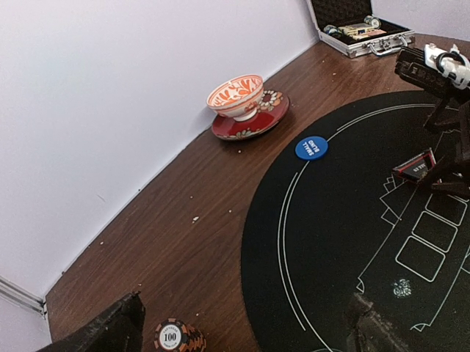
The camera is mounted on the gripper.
L/R of the red saucer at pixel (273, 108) w.r.t. gripper = right
the red saucer forward offset from the gripper tips along the tool axis = 41.2 centimetres
sideways move to the blue disc = 9.6 centimetres right
up/down move to align with the red saucer (tool frame) = 3.1 centimetres up
jaw tips to the blue disc forward along the tool axis = 27.4 centimetres
